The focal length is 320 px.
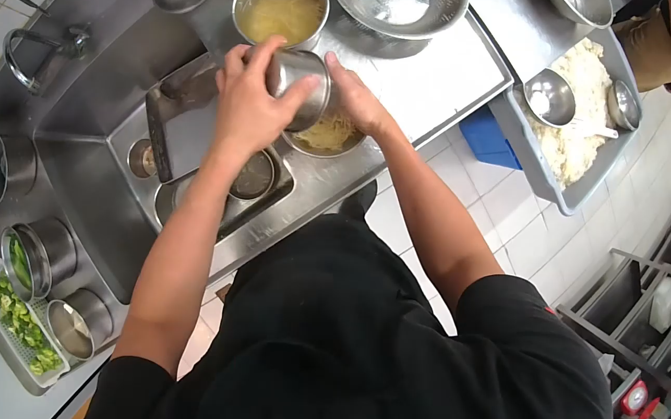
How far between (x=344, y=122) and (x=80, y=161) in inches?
36.66

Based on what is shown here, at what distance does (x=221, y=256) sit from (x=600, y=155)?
1.140 m

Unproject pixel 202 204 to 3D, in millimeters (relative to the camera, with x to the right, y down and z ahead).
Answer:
(-145, -5, 330)

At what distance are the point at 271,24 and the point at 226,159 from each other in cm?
31.2

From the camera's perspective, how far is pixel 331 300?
1.019ft

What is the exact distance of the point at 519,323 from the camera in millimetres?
234

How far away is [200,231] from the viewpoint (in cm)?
33.7

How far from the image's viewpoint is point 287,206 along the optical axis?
1.933 ft

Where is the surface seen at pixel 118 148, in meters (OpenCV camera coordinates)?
(-0.714, -0.193, 0.865)

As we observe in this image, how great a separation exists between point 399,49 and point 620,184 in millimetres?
2059

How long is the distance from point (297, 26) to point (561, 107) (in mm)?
693

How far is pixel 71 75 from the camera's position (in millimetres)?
512

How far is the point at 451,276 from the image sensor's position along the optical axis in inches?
15.37

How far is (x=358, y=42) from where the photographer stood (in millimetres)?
572

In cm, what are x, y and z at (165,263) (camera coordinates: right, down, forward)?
(-18.3, 6.0, 31.1)

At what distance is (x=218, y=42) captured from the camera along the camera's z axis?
54.4 centimetres

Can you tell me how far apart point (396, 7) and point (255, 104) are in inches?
15.96

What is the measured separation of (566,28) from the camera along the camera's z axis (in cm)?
58.1
